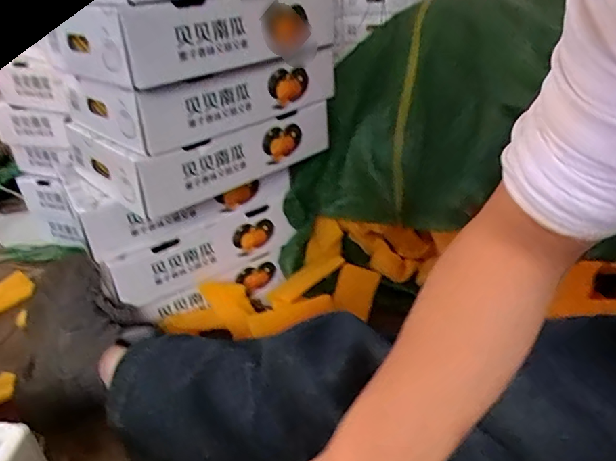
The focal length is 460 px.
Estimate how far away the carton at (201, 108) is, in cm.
76.4
